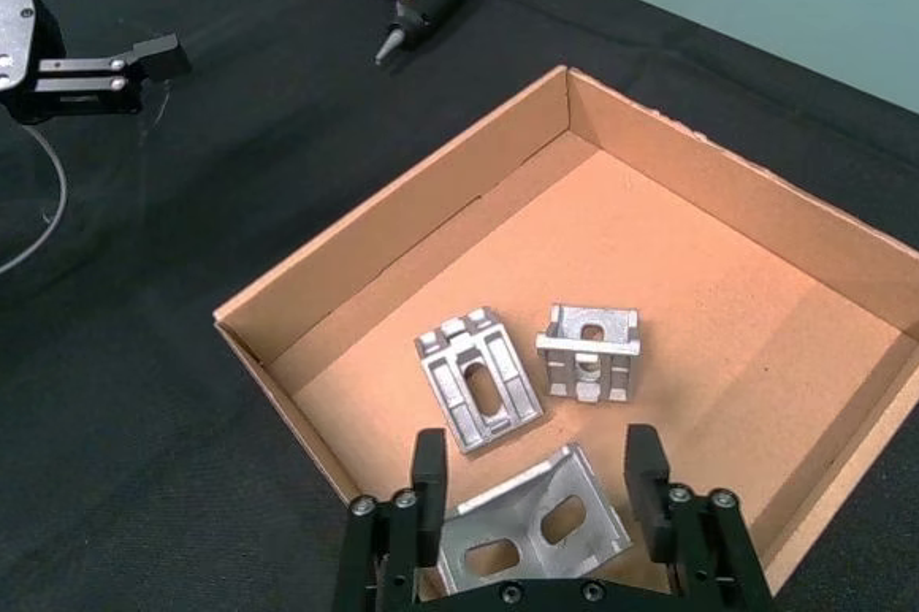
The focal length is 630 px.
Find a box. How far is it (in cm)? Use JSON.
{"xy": [799, 330], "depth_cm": 25.1}
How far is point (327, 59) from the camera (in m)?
0.411
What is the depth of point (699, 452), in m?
0.226
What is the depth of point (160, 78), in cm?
27.9
